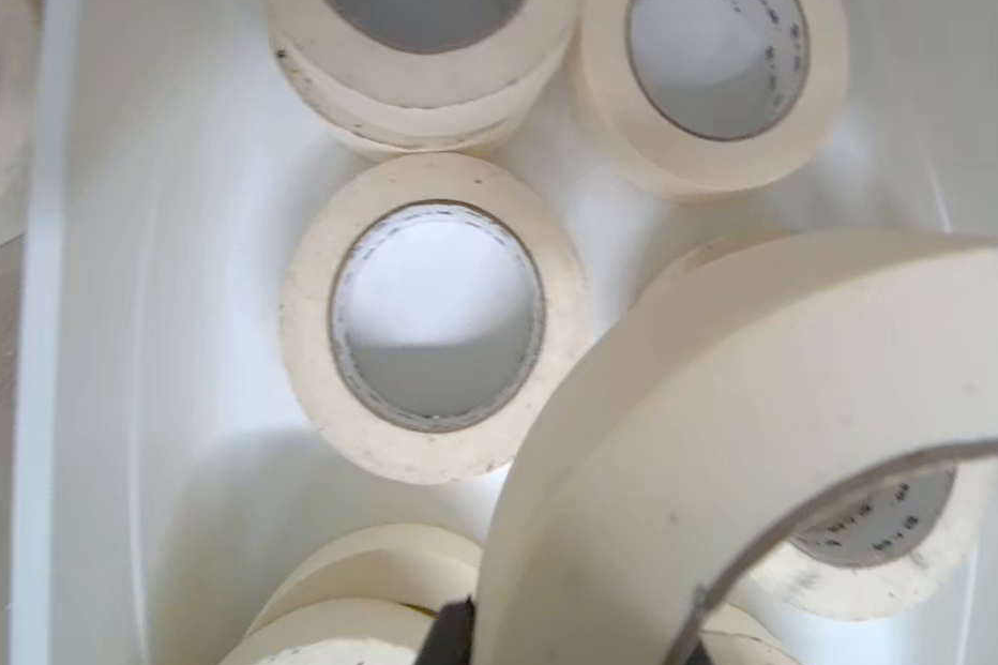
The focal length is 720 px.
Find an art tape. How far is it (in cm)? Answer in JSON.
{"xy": [422, 392], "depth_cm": 29.6}
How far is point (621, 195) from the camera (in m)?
0.319
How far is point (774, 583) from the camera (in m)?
0.239
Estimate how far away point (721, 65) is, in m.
0.335
